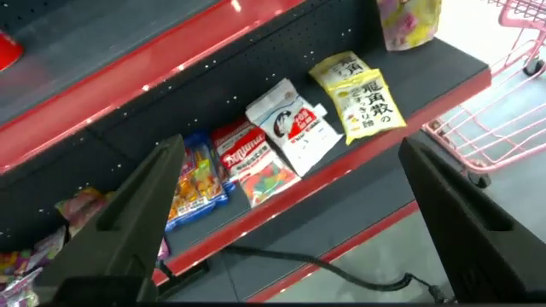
> Edge to edge, how wide is the red snack bag located at x=252, y=163?
0.113 metres
> What's the z-distance of the red snack bag located at x=252, y=163 from the camera?
0.654 metres
> Width across the white packet located at x=304, y=136, please.
0.126 metres
